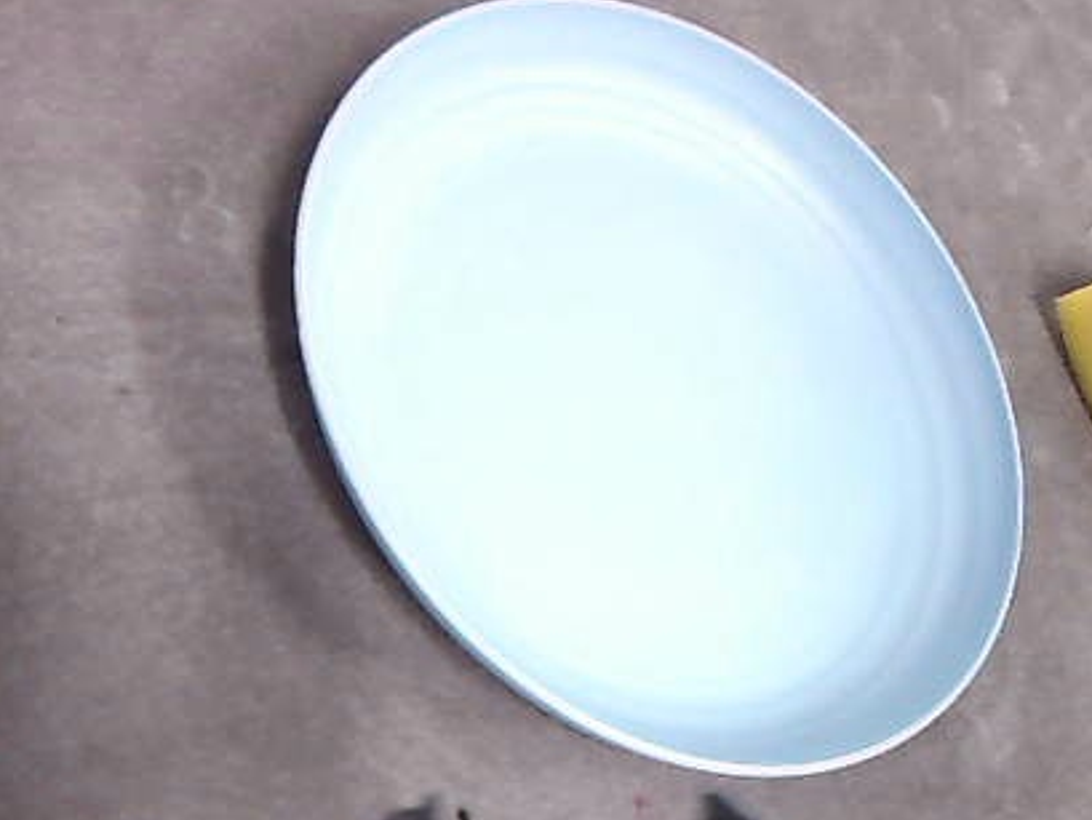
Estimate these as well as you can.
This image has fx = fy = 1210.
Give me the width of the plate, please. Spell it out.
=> Twenty centimetres
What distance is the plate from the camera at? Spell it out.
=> Thirty-one centimetres
